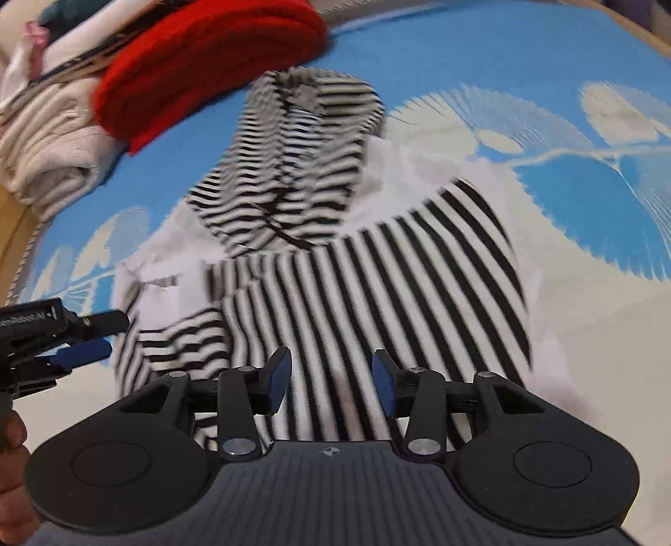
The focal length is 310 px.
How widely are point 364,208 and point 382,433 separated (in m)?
0.194

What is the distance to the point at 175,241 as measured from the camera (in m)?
0.355

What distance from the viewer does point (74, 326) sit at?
149 mm

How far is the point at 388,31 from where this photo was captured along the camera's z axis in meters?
0.524

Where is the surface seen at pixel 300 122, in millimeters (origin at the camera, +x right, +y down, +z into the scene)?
(-45, -214, 379)

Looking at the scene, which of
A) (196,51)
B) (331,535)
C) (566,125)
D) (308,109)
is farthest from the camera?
(196,51)

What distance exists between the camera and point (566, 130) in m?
0.255

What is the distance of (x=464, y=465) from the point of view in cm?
4.9

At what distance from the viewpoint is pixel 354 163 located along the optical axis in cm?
29.0

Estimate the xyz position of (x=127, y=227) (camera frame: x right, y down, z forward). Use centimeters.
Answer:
(-36.0, -9.7, 45.7)

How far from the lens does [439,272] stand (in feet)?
0.736

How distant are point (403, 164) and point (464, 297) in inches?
5.96

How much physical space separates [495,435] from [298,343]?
0.192m

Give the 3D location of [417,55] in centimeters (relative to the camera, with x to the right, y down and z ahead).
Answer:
(14.5, -39.3, 42.5)

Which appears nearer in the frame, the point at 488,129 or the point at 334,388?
the point at 334,388

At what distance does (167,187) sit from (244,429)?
524 millimetres

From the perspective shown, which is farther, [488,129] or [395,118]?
[395,118]

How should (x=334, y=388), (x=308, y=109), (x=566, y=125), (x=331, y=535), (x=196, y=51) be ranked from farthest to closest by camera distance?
(x=196, y=51) → (x=308, y=109) → (x=566, y=125) → (x=334, y=388) → (x=331, y=535)

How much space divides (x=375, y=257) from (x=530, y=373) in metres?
0.147

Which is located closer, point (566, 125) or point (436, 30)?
point (566, 125)

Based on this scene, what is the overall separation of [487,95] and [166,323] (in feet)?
1.553

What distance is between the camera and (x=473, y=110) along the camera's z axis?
31.5cm

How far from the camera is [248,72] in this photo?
1.784 feet
